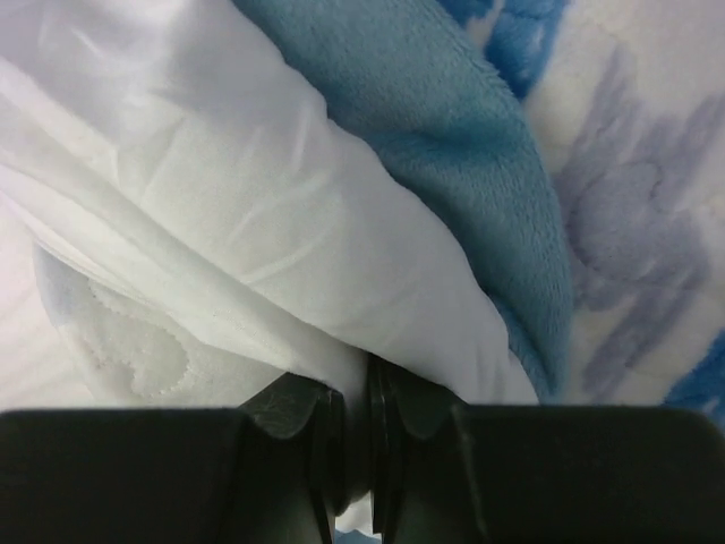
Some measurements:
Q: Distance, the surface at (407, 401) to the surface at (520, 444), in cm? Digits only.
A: 5.0
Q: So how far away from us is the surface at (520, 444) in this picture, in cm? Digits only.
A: 3.1
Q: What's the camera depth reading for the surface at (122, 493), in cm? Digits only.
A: 3.0
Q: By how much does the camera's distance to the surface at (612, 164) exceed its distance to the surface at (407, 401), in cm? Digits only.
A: 4.5
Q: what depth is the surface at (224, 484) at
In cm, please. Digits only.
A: 3.0
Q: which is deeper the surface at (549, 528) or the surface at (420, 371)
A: surface at (420, 371)
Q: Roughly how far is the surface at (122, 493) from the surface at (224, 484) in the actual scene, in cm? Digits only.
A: 0.7
